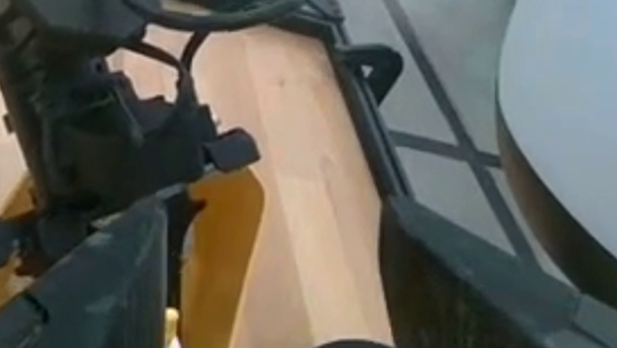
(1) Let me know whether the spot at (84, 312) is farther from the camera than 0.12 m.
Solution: No.
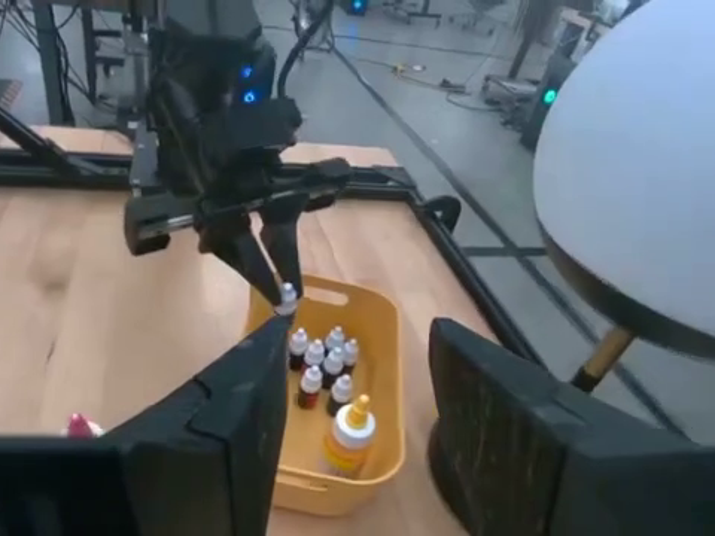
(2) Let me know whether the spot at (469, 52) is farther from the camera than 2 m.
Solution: Yes.
